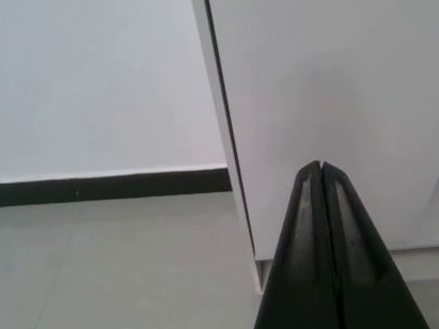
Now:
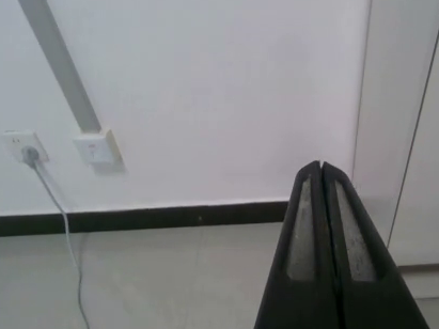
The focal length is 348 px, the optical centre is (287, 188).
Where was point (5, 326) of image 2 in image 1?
out of view
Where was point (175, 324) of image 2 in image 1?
[20, 322]
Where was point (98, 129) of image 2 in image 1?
out of view
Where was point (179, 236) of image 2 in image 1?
[50, 214]
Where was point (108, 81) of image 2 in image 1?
out of view
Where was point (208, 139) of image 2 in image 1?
[46, 94]
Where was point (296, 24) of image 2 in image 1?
out of view
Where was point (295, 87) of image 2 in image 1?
[138, 19]
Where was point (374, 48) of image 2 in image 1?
out of view
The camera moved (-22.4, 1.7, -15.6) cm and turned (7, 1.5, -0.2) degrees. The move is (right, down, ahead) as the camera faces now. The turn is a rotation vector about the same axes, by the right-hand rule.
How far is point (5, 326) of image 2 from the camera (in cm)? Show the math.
Match in image 1: out of view, so can't triangulate
Estimated depth ≈ 66.1 cm
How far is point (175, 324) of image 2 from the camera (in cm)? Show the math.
Match in image 1: (20, 322)
Lens distortion: small
With the camera's turn undone = (20, 322) rotated by (-7, -1.5, 0.2) degrees = (-12, 376)
Shift in x = -12 - 175 = -187 px
Pixels from centre = -12 - 287 = -299 px
Depth = (focal length × move right - pixels from centre × move ahead) / shift = (348 × (-22.4) - (-299) × (-15.6)) / (-187) = (-7795.2 - 4664.4) / (-187) = -12459.6 / (-187) = 66.6 cm
